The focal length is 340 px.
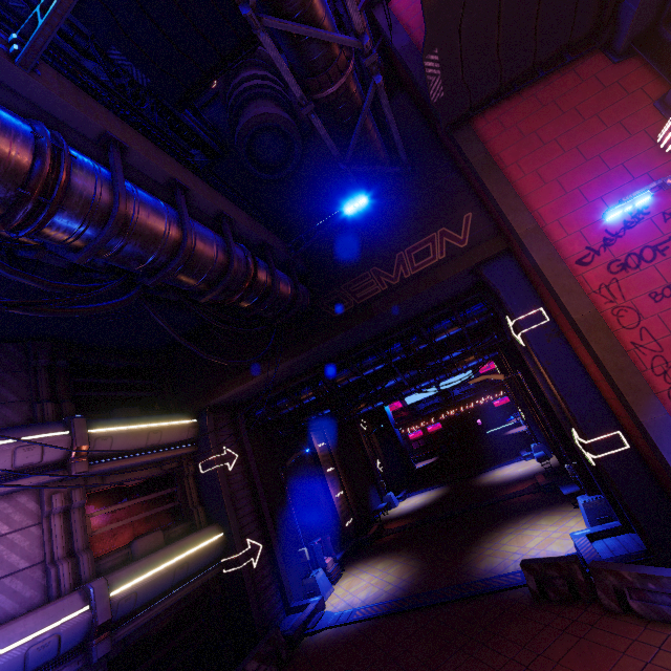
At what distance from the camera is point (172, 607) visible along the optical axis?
11547 millimetres

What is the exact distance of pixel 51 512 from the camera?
9.62 metres

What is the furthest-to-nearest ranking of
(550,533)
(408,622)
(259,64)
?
(259,64), (550,533), (408,622)

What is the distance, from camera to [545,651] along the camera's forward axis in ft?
24.2

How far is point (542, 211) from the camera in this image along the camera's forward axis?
8.59 m

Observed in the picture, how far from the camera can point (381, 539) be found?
19.8 meters

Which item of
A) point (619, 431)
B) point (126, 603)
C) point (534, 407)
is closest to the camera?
point (619, 431)

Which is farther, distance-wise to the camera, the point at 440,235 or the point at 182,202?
the point at 440,235

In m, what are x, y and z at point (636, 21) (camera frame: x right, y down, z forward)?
(6.83, -7.11, 7.60)

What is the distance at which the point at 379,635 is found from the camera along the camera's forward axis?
10406mm

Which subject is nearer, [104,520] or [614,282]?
[614,282]

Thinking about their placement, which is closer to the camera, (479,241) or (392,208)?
(479,241)

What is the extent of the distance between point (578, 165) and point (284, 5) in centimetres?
775

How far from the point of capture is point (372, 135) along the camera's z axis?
434 inches

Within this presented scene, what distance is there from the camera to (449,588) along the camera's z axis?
37.2 feet

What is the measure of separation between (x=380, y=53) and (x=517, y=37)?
6.90 meters

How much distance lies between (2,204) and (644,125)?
13027 millimetres

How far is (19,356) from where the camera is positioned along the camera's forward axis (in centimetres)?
1093

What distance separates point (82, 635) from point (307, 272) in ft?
41.0

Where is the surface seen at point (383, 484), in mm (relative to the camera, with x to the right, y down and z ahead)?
(3830, 11996, 26938)

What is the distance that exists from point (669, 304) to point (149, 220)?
11145 millimetres

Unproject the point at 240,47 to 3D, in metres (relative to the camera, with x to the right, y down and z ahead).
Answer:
(-3.27, -9.93, 11.58)

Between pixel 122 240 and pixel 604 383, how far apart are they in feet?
38.2
